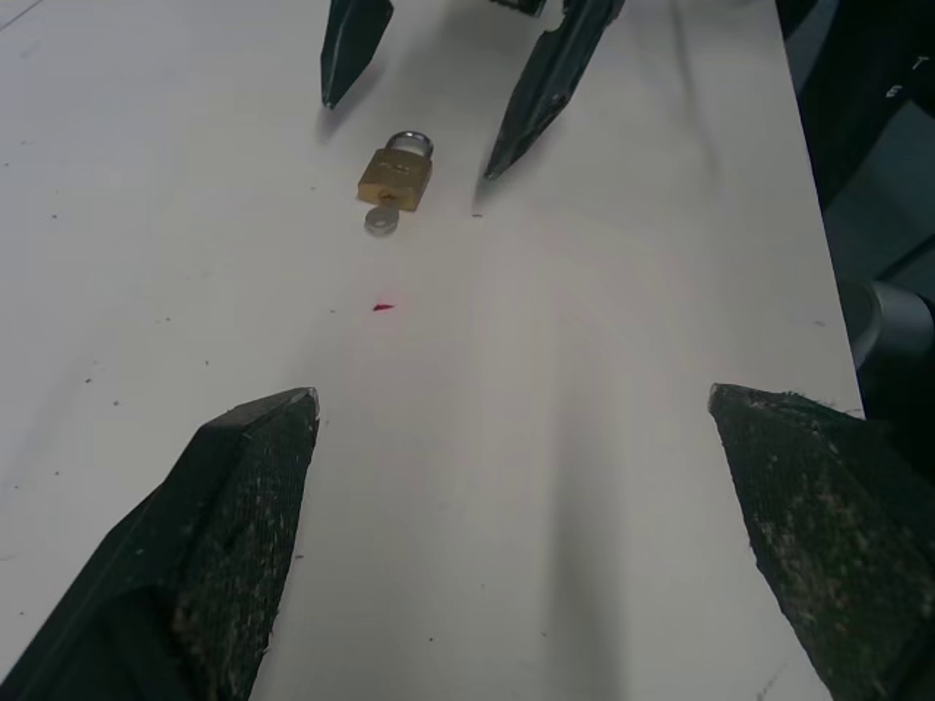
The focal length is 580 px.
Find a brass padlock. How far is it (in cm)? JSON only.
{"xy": [395, 181], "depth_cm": 21.1}
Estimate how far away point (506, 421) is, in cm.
17.3
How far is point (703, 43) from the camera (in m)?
0.302
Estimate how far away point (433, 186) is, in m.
0.222
